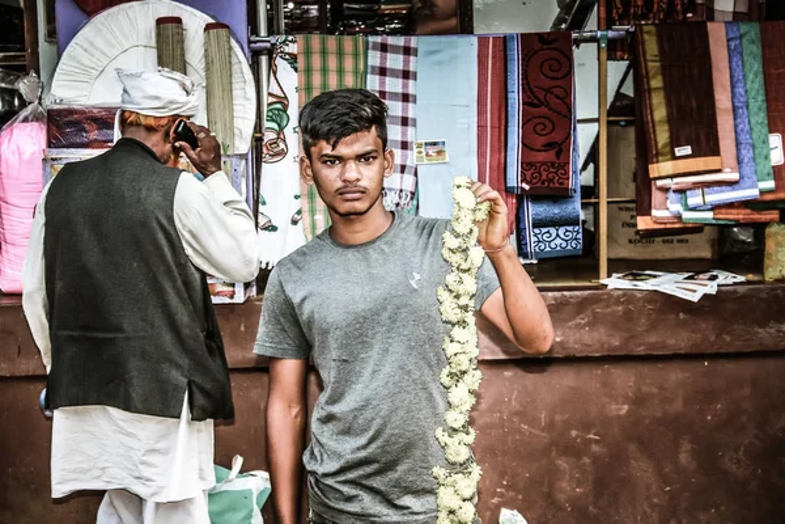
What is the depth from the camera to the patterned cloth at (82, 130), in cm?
363.7
